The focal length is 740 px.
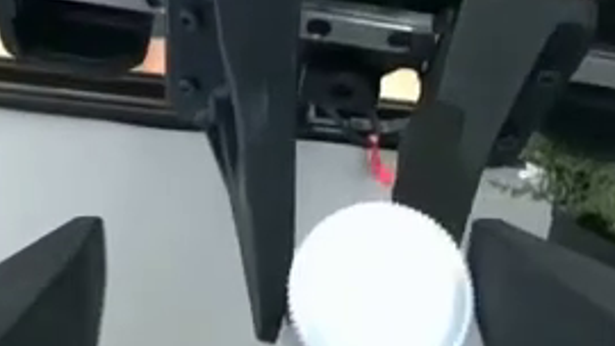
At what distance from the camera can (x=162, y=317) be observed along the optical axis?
506 mm

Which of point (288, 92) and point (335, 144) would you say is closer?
point (288, 92)

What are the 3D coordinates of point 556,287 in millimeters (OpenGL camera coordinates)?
(28, -13, -87)

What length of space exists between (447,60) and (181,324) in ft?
1.249

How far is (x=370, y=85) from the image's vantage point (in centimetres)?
18.5

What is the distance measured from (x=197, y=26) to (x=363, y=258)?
0.237 ft

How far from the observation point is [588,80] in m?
0.189

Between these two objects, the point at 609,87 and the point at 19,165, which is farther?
the point at 19,165

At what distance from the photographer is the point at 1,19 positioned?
0.555ft

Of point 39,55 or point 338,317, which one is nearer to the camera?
point 338,317

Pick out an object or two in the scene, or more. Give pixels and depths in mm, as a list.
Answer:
- cap (374, 299): 107 mm

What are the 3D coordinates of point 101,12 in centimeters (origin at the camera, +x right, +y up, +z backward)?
(-5.3, 4.1, -18.2)

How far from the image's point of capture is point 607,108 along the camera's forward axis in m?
0.197

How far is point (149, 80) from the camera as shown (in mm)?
719

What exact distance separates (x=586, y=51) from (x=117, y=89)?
1.929 feet

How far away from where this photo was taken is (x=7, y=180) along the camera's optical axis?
1.918 feet

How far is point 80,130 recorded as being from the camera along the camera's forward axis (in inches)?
25.67
